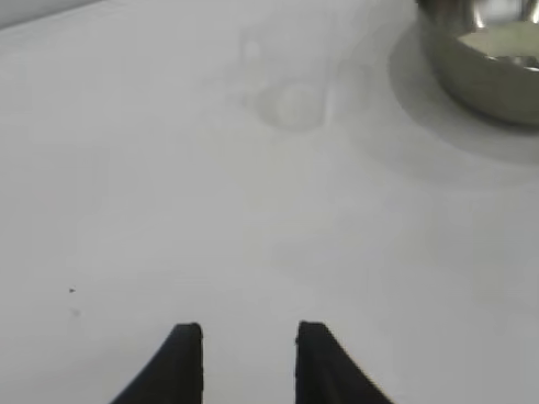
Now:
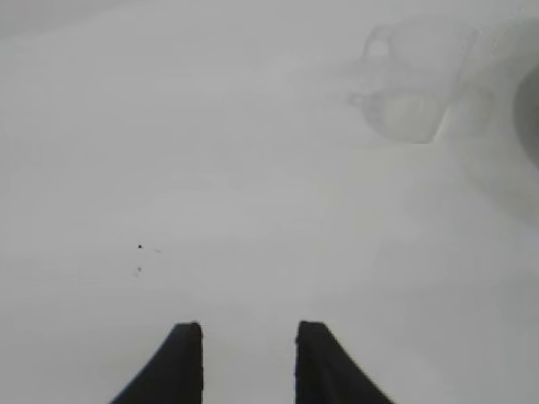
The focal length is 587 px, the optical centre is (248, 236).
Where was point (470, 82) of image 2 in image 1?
[345, 61]
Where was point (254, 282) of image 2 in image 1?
[190, 296]
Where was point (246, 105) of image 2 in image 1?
[143, 127]
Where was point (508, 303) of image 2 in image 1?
[424, 256]
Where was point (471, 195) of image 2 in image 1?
[370, 166]
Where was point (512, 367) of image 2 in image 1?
[439, 312]
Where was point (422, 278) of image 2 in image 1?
[343, 252]
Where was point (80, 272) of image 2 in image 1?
[15, 330]
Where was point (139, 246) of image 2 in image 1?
[71, 290]
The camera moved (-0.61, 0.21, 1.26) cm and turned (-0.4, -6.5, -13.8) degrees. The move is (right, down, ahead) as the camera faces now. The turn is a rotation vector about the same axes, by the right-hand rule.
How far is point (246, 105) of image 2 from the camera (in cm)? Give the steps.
In image 1: (143, 127)
Lens distortion: small
Without the rotation = (143, 127) rotated by (0.4, 6.5, 13.8) degrees = (239, 110)
Shift in x = 239 − 246 = -7 px, too small to triangulate
Depth by eye ≈ 51.1 cm
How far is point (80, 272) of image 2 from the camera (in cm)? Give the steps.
In image 1: (15, 330)
Lens distortion: small
Without the rotation = (15, 330) rotated by (0.4, 6.5, 13.8) degrees = (74, 274)
Shift in x = 74 − 80 = -6 px, too small to triangulate
Depth by eye ≈ 41.9 cm
